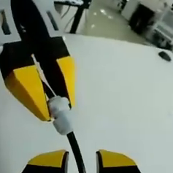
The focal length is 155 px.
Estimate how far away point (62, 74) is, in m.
0.134
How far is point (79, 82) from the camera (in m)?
0.454
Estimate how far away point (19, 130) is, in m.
0.290
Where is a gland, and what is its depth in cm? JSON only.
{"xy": [58, 111], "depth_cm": 11.6}
